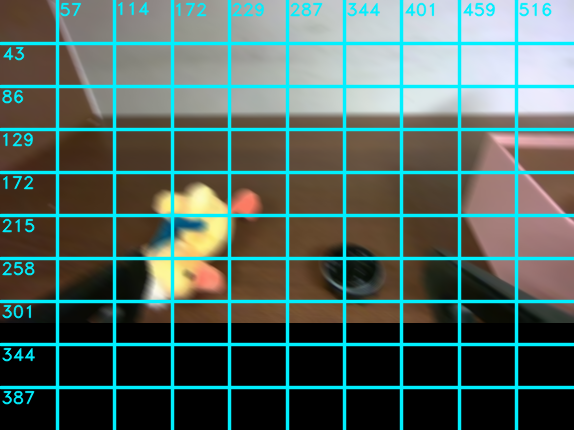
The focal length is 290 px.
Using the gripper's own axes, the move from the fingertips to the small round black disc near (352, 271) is 5.8 centimetres to the right, 13.1 centimetres down and 12.1 centimetres forward.
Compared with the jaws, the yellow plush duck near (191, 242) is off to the left.
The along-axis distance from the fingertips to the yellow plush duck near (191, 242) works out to 13.8 centimetres.
